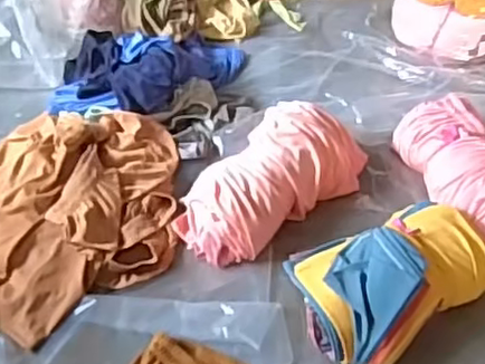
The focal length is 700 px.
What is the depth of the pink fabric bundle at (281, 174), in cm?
131.0
